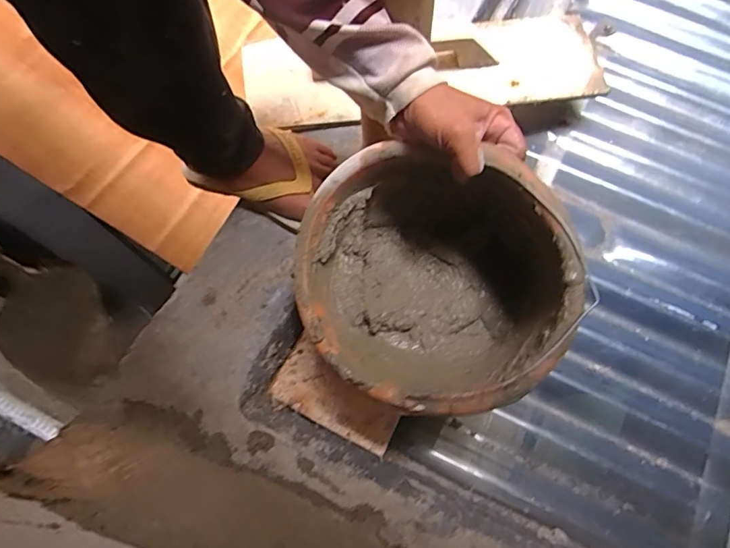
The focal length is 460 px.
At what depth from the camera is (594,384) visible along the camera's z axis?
0.551 m

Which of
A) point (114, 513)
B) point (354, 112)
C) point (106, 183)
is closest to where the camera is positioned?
point (114, 513)

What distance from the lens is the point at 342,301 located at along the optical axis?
0.475 meters

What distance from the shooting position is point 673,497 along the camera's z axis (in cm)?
49.8

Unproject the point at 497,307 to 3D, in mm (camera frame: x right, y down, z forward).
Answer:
(149, 37, 505)

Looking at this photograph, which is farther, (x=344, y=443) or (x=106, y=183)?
(x=106, y=183)

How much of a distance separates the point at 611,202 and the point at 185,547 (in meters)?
0.650

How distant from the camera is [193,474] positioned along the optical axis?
46.4 centimetres

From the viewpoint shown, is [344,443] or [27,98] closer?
[344,443]

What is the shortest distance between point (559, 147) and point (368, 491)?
0.544 metres

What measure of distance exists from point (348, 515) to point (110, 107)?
1.415ft

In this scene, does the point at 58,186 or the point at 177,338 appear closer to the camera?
the point at 177,338

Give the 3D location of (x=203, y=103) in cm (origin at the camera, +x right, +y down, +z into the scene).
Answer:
(-13.2, -14.1, 40.0)

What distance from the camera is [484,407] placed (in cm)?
37.3

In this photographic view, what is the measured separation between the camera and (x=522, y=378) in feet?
1.188

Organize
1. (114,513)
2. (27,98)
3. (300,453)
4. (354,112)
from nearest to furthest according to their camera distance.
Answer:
(114,513), (300,453), (354,112), (27,98)

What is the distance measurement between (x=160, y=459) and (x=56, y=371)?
0.504 feet

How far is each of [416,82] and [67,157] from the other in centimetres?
64.2

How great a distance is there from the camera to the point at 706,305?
0.573 meters

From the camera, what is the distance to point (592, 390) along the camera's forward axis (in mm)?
548

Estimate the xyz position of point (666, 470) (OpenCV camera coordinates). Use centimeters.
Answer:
(35.6, 23.2, 51.0)

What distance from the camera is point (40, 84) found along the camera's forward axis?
72.5 centimetres

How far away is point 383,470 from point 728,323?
48.4cm
